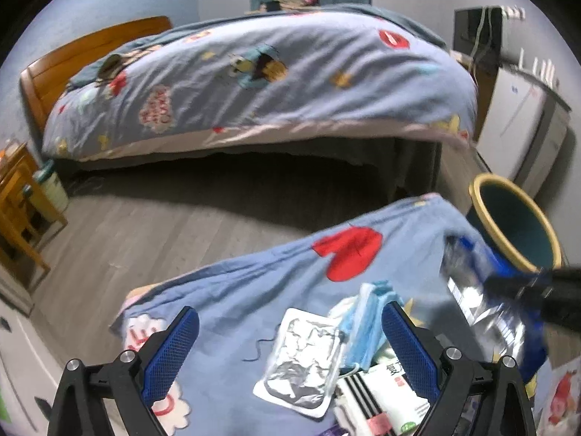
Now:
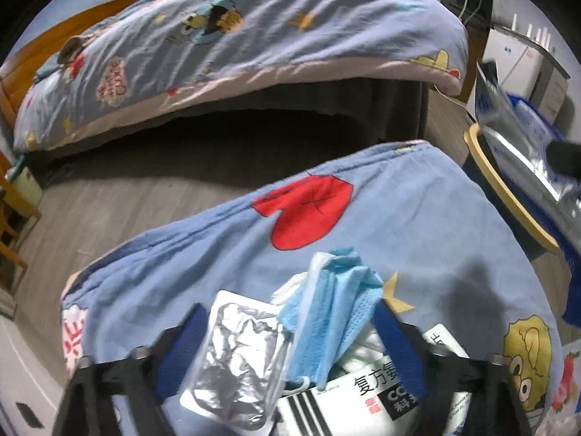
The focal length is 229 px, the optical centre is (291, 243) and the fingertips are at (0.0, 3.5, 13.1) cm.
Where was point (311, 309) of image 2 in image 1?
[363, 318]
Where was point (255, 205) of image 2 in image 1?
[314, 247]
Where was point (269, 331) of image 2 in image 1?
[328, 335]
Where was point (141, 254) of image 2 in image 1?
[220, 278]
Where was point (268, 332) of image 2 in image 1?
[328, 336]
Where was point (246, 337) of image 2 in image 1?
[313, 340]
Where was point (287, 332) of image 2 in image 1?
[342, 335]
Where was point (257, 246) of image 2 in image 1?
[317, 277]
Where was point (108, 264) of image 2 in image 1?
[185, 283]
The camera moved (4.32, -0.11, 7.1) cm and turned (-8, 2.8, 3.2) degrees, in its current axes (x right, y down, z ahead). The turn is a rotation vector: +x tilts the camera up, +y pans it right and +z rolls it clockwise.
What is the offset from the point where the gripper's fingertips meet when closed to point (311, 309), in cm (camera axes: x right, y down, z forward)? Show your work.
Same point in image 1: (363, 318)
Lens distortion: too large to triangulate
Depth ~ 11.5 cm
Right of the camera = (x - centre x) * depth / focal length = (311 - 291) * 11.5 / 229 = 1.0 cm
Down from the camera = (y - centre y) * depth / focal length = (309 - 243) * 11.5 / 229 = 3.3 cm
Offset = (right, down, depth) - fingertips = (1.0, 3.3, 11.5) - (0.0, 3.5, 13.1) = (1.0, -0.2, -1.6) cm
Would closing now pinch that exact spot? yes
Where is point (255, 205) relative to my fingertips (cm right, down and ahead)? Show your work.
Same point in image 1: (314, 247)
Lens distortion: small
Without the rotation = (314, 247) rotated by (8, -2.8, -3.2) degrees = (302, 214)
Shift in x = 302 - 255 = 47 px
Pixels from centre = 302 - 291 = 11 px
Depth = (focal length * move right - pixels from centre * move ahead) / shift = (229 * 4.32 - 11 * 7.1) / 47 = (989.28 - 78.1) / 47 = 911.18 / 47 = 19.4 cm
Right of the camera = (x - centre x) * depth / focal length = (255 - 291) * 19.4 / 229 = -3.0 cm
Down from the camera = (y - centre y) * depth / focal length = (205 - 243) * 19.4 / 229 = -3.2 cm
Offset = (right, down, depth) - fingertips = (-3.0, -3.2, 19.4) - (0.0, 3.5, 13.1) = (-3.0, -6.7, 6.3) cm
Would closing now pinch that exact spot? no
